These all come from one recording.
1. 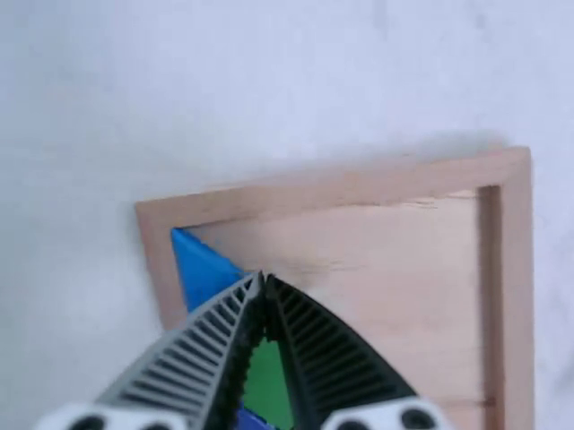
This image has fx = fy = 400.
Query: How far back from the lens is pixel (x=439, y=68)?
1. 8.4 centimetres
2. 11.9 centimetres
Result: 2
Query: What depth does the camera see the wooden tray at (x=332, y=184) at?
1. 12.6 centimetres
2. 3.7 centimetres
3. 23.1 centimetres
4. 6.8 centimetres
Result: 1
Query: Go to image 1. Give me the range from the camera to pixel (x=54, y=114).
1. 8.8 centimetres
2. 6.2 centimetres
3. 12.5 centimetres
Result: 3
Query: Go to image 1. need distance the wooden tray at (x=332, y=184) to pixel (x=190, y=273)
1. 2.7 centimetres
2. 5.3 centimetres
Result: 2
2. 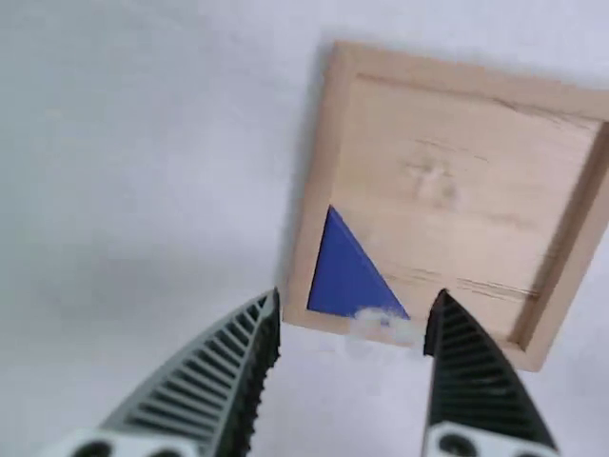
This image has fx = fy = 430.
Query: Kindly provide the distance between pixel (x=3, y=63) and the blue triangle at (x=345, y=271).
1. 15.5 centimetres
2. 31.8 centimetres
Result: 1
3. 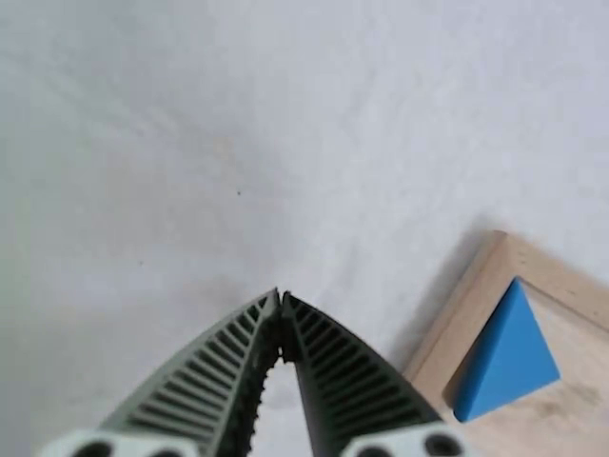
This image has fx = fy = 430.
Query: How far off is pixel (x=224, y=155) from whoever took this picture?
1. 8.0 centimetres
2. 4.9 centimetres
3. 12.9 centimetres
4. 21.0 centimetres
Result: 3
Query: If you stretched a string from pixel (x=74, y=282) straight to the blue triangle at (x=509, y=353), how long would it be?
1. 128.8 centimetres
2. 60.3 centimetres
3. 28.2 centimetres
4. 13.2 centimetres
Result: 4
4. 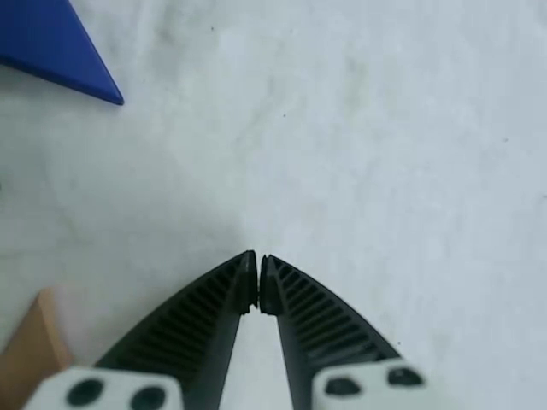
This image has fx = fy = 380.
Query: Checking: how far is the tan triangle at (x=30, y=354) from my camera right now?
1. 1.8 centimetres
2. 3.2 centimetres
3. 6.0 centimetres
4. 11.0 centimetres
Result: 4
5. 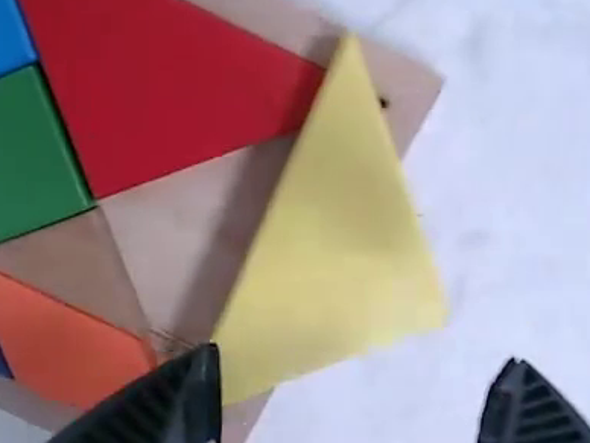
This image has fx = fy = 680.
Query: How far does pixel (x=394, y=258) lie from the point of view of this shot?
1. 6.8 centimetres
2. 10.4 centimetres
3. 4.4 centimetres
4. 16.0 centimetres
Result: 4
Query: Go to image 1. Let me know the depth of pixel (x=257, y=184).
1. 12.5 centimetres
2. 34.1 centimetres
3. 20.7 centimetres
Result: 1
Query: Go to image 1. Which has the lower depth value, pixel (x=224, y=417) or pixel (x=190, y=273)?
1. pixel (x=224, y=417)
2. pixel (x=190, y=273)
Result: 1
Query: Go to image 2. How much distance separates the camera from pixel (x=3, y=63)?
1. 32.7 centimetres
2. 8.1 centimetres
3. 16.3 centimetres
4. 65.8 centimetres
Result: 3
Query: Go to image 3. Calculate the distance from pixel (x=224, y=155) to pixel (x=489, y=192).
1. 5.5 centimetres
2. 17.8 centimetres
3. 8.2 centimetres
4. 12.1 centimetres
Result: 3
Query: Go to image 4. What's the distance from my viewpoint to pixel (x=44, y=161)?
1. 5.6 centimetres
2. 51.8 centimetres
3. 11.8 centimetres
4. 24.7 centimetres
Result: 3
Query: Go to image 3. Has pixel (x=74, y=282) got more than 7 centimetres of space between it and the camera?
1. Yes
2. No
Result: 1
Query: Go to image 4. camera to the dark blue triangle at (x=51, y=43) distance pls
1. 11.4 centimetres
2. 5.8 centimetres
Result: 1
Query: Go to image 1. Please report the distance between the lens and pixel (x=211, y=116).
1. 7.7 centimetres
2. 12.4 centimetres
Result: 2
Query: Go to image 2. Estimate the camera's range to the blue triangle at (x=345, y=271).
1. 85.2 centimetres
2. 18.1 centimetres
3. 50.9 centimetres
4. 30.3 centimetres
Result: 2
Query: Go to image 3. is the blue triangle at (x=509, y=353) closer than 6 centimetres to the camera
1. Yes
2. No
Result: 2
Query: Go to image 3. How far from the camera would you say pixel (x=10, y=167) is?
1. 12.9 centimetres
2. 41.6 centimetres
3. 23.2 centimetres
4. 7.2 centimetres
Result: 1
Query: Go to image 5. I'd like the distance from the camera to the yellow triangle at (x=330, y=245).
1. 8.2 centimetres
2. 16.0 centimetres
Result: 2
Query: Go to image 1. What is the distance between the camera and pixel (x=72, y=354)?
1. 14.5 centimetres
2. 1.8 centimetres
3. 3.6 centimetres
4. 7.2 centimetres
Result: 1
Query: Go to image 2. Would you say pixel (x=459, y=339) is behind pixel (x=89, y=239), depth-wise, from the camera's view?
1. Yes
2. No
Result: 2
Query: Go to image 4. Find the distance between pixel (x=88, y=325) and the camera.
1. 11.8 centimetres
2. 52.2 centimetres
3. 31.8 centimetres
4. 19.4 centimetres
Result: 1
